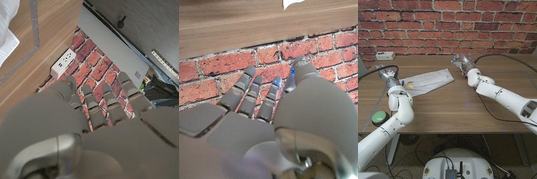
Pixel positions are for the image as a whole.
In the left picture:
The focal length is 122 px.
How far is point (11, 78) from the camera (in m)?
0.334
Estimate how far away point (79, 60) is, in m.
0.711
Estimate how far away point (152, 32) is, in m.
1.465
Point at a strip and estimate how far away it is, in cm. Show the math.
Pixel: (64, 60)
Opposite edges: (52, 76), (73, 51)
Size in the image = sqrt((73 - 52)**2 + (76 - 51)**2) = 33 px
Actual size ~ 15.7 cm
Distance from the camera = focal length * actual size / size in the image = 122 * 15.7 / 33 = 58.0 cm
